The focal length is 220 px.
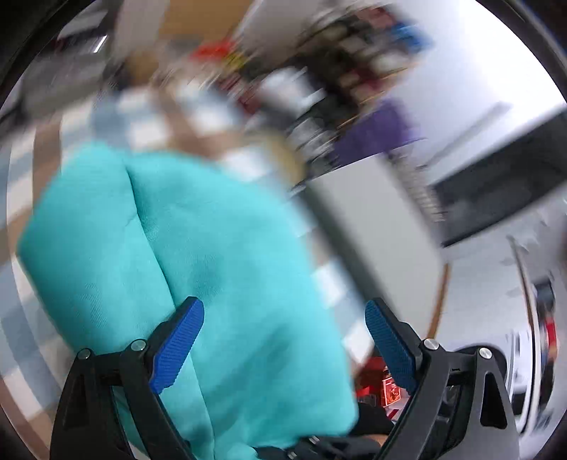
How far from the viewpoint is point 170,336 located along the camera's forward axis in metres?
0.07

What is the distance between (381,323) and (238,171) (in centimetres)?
34.8

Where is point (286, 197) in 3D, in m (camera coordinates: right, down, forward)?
(0.005, -0.087, 0.411)

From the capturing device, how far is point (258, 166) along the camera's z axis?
39.9cm

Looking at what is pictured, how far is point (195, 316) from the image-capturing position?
99mm

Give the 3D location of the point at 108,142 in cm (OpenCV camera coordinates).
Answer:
(-27.1, -15.7, 23.0)

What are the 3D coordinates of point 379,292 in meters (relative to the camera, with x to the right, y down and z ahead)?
(0.194, 0.099, 0.405)

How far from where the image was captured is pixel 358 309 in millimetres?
423

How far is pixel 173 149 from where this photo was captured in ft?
1.00

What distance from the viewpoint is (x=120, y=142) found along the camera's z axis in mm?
246

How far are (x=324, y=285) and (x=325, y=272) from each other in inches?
0.97

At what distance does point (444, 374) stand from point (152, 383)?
0.10 m

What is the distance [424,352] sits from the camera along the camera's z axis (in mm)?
63

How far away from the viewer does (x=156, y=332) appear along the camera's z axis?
7.4cm

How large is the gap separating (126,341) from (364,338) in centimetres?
44.1

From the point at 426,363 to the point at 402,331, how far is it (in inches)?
0.80

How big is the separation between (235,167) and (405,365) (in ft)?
1.24

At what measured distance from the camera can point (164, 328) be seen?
0.08 metres
